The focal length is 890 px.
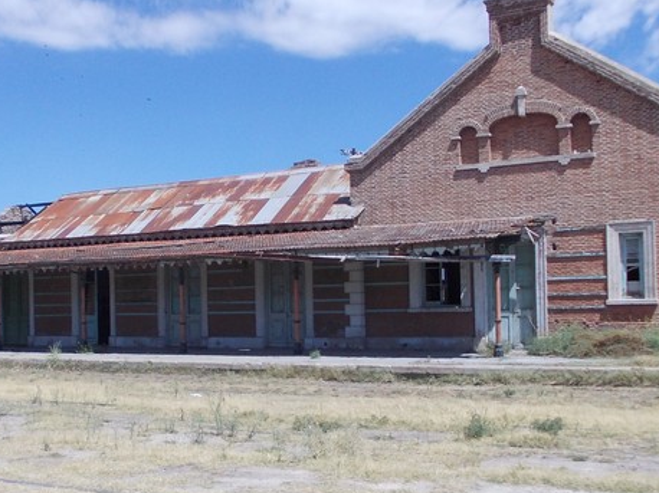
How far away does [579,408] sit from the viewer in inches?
518

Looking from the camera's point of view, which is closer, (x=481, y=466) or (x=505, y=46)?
(x=481, y=466)

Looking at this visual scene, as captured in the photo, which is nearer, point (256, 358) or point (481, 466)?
point (481, 466)

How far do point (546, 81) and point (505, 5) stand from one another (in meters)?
2.14

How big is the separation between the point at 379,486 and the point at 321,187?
1941 cm

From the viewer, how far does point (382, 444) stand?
33.7 ft

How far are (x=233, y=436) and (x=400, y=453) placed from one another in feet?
7.82

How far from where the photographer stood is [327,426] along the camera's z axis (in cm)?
1171

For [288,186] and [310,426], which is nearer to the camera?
[310,426]

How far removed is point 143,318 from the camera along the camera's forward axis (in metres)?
26.2

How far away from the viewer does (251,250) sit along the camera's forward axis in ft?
70.0

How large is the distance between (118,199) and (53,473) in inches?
936

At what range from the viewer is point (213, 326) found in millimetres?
24993

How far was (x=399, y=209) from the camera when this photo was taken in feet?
77.7

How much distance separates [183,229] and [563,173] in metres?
11.1

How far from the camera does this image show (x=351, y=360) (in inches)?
783

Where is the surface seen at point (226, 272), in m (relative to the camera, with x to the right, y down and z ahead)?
(-2.91, 0.73, 24.84)

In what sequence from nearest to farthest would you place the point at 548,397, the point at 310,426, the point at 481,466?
the point at 481,466
the point at 310,426
the point at 548,397

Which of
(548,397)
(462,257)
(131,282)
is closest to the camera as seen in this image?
(548,397)

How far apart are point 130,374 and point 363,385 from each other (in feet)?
19.6

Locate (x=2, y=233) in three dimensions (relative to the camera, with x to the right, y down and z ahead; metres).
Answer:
(-12.40, -0.51, 32.75)

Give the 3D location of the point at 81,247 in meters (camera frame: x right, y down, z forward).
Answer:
(-8.05, 0.04, 28.21)

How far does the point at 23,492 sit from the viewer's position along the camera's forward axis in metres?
7.56
